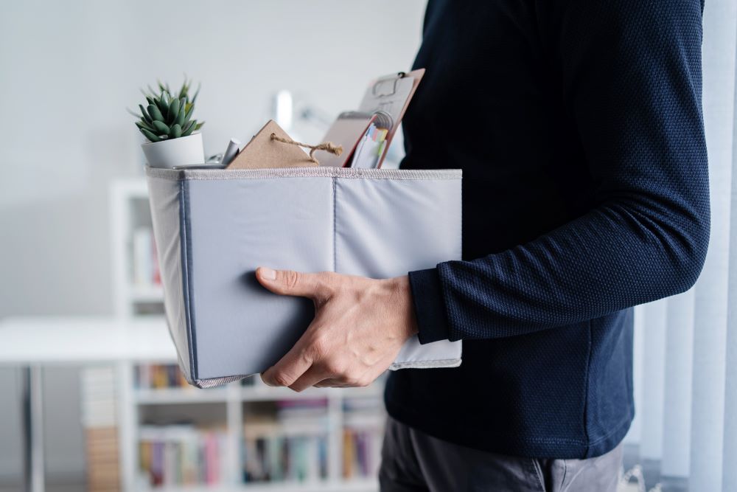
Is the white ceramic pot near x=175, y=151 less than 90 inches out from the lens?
yep

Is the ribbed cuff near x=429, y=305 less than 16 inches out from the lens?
nope

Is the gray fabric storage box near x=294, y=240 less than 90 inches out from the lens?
yep

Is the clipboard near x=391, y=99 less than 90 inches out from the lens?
yep

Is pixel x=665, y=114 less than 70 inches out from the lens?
yep

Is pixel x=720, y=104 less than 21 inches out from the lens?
nope

